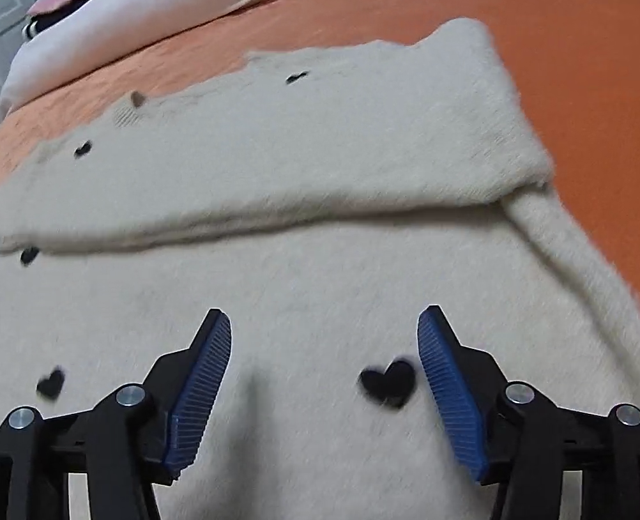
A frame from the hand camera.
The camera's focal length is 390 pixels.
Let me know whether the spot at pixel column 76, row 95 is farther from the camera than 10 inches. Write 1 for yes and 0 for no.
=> 1
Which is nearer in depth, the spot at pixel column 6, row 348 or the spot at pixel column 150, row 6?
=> The spot at pixel column 6, row 348.
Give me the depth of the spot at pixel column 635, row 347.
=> Around 4.2 inches.
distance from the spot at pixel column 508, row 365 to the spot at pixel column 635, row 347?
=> Around 2.0 inches.
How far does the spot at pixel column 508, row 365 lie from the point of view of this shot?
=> Around 4.9 inches.
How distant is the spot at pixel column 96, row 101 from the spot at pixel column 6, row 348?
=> Around 16.7 inches.
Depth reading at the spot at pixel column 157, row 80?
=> Around 17.8 inches.
